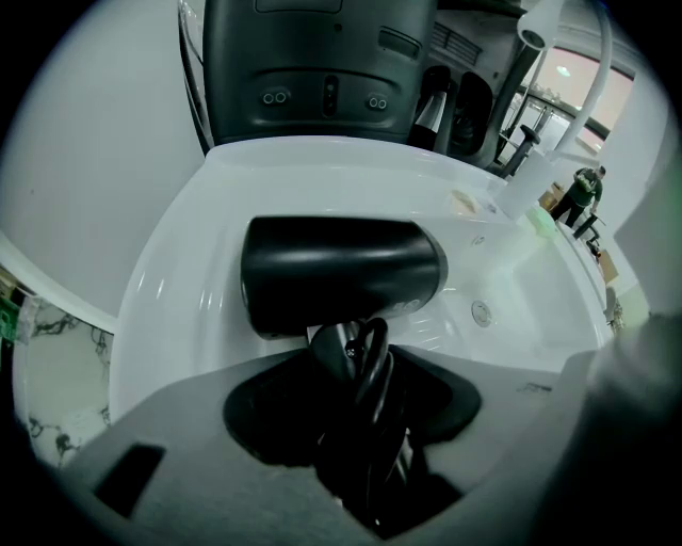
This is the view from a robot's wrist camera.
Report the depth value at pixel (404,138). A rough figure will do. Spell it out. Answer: Three hundred ninety-two millimetres
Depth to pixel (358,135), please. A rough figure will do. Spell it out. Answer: Three hundred fifty millimetres
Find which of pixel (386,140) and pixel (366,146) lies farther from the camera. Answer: Pixel (386,140)
